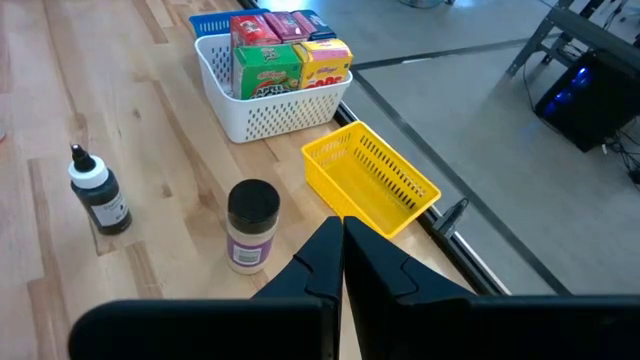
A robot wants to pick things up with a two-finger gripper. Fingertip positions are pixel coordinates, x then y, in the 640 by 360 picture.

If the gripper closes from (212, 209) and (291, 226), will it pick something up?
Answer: Yes

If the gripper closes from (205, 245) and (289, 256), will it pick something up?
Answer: No

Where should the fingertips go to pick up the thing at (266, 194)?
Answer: [[215, 215], [287, 221]]

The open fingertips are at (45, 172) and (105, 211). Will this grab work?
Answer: No

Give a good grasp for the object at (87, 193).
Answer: [[74, 200], [112, 160]]

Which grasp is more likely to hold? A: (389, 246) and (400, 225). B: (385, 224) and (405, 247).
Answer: B

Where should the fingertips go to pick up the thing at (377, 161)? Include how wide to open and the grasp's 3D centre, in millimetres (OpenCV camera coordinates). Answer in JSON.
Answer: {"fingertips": [[334, 230], [364, 211]], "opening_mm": 50, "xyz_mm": [39, 49, 390]}

